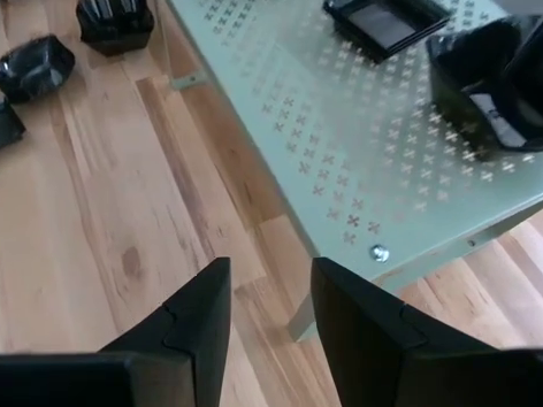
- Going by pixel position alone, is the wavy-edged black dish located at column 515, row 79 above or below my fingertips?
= above
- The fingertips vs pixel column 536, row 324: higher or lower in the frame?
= higher
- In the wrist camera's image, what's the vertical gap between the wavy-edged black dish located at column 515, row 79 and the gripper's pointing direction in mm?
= 49 up
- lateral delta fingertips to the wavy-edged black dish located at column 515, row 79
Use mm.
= 166 to the right
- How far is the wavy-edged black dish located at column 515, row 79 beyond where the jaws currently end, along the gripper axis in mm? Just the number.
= 154
